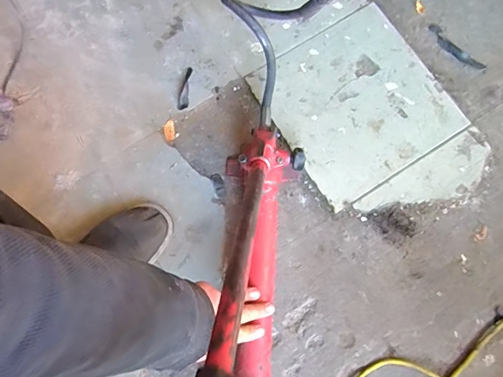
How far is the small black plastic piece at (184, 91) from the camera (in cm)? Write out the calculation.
Edge pixels: (187, 68), (181, 110)
Actual size ≈ 8.0 cm
Size in pixels = sqrt((187 - 181)^2 + (110 - 68)^2) = 42 px
Focal length ≈ 410 px
Distance from the camera = focal length * actual size / size in pixels = 410 * 8.0 / 42 = 78.1 cm
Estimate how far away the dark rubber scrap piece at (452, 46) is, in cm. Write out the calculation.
Edge pixels: (428, 25), (481, 69)
Actual size ≈ 13.1 cm
Size in pixels = sqrt((481 - 428)^2 + (69 - 25)^2) = 69 px
Distance from the camera = focal length * actual size / size in pixels = 410 * 13.1 / 69 = 77.8 cm
